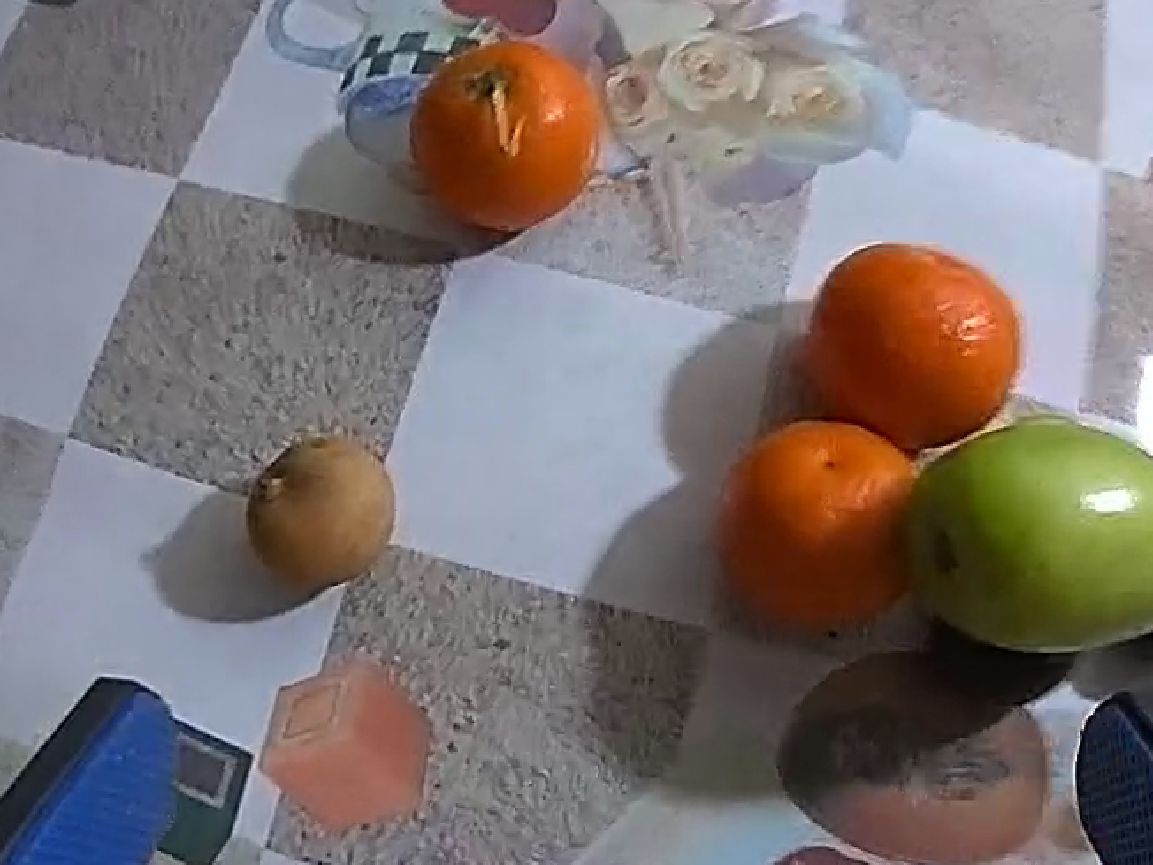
**To put a marker next to the small brown round fruit at (319,510) on the side farthest from the orange at (810,510), should it go on the right or left of the small brown round fruit at (319,510) in the photo?**
left

**Suppose the orange at (810,510) moved straight down the image without any sideways drift. Would it end up in the right half of the frame?**
yes

**Measuring horizontal pixel position from the image's left edge, is the small brown round fruit at (319,510) farther from that edge than the green fruit at (1046,533)?**
no

